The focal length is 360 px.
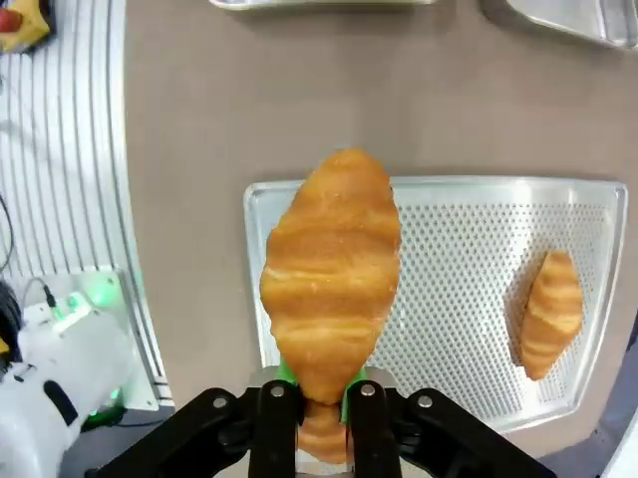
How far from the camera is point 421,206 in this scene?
0.306m

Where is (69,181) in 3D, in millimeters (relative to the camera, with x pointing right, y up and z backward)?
(-361, 92, -426)

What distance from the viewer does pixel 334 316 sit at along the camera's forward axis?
11.1cm

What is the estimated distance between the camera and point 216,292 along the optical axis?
324 millimetres

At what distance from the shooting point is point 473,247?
1.040 feet

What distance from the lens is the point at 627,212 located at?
31.3cm

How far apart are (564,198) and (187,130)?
365 millimetres

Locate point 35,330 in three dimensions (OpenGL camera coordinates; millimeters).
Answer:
(-412, -122, -397)

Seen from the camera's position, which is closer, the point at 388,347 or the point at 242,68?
the point at 242,68

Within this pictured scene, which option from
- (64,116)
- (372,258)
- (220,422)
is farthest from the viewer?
(64,116)

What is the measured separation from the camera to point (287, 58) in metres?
0.272

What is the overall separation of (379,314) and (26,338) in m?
0.529

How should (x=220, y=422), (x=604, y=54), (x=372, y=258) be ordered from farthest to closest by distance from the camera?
(x=604, y=54) > (x=372, y=258) > (x=220, y=422)

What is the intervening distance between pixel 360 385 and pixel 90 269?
19.65 inches

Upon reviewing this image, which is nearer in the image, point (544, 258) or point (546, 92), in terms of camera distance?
point (546, 92)

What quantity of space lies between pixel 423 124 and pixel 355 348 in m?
0.238

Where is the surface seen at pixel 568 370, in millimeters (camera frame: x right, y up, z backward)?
(315, -159, -363)

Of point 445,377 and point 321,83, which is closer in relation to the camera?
point 321,83

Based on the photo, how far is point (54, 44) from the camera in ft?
1.205

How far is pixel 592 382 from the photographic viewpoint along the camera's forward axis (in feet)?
1.229

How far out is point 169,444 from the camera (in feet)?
0.253

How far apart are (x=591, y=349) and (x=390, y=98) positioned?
1.280 ft

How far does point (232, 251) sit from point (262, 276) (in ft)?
0.661
